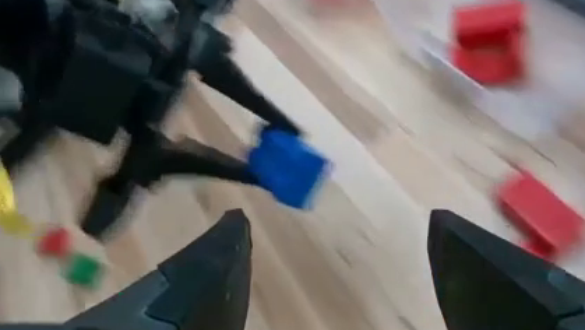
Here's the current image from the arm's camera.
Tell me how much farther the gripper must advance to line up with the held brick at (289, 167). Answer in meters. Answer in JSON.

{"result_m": 0.131}

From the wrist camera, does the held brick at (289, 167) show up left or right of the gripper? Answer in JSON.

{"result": "left"}

